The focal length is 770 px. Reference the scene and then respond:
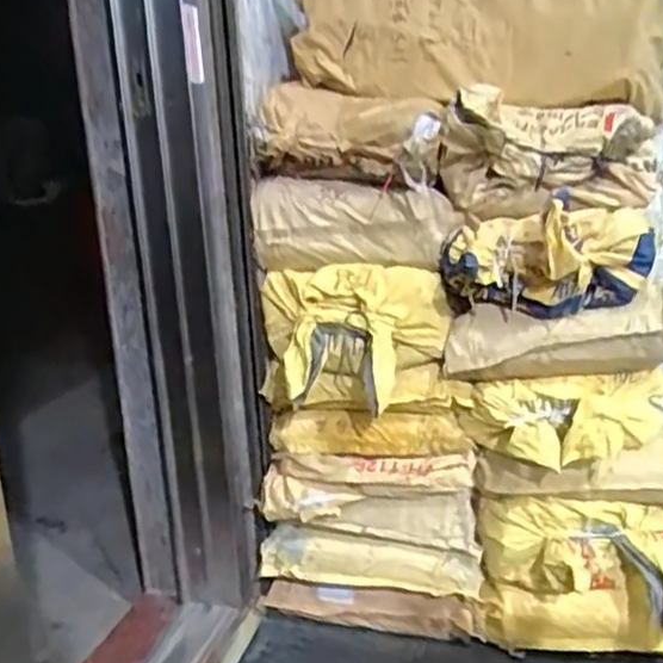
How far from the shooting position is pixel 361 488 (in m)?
1.589

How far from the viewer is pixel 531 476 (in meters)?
1.536

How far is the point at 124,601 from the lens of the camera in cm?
207.7

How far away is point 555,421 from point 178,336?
0.818 meters

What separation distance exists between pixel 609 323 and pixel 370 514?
0.617 m

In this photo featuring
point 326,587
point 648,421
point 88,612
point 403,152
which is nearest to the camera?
point 403,152

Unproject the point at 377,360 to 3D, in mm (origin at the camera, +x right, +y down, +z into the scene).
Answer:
(90, 57, 1508)

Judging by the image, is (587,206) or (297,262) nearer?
(587,206)

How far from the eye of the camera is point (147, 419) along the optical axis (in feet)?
5.805

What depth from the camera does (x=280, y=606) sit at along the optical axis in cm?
176.0

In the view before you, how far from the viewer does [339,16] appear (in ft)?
5.169

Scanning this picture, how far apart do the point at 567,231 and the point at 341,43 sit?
0.634 meters

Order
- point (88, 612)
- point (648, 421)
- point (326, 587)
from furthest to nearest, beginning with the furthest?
1. point (88, 612)
2. point (326, 587)
3. point (648, 421)

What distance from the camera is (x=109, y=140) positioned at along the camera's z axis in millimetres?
1639

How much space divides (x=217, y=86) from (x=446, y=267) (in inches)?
23.85

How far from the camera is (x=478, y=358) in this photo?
1506 millimetres

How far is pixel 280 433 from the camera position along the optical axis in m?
1.659

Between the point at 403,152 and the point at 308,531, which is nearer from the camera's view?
the point at 403,152

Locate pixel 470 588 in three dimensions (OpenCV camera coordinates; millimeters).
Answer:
(289, 535, 1600)

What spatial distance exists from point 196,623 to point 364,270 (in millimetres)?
971

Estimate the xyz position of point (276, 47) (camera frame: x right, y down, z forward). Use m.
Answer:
(-0.133, -0.684, 1.862)

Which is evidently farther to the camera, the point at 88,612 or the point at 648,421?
the point at 88,612

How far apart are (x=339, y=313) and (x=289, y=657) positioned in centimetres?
74.7
